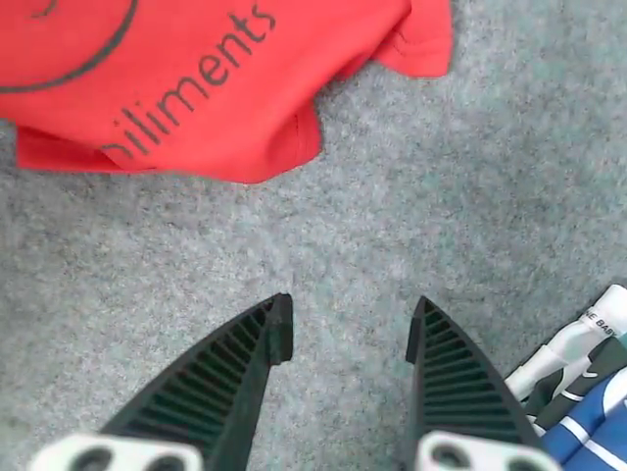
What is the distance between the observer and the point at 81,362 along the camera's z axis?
0.772ft

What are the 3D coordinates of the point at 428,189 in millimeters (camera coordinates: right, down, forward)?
(56, -24, 234)

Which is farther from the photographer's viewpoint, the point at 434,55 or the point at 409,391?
the point at 409,391

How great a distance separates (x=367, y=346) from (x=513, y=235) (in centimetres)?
10.1

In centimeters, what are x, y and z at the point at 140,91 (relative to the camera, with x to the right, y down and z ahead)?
(-7.5, -5.9, 18.3)

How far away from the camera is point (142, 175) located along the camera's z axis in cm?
22.1

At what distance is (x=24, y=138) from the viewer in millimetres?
209

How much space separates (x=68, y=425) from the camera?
241mm

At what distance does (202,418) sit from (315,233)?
0.505ft

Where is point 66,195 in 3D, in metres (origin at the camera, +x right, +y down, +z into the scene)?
(-0.127, -0.020, 0.219)

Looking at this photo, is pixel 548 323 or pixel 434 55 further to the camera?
pixel 548 323

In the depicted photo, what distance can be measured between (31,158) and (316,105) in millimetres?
138

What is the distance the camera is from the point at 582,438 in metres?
0.20

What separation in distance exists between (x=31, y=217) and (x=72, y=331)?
0.202 ft

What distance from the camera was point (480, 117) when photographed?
0.23 metres

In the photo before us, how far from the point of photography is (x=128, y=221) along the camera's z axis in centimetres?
22.4

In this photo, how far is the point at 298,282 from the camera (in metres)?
0.24

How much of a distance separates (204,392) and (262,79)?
0.455 ft

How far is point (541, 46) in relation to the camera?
22.6 centimetres

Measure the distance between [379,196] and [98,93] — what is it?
13.7cm
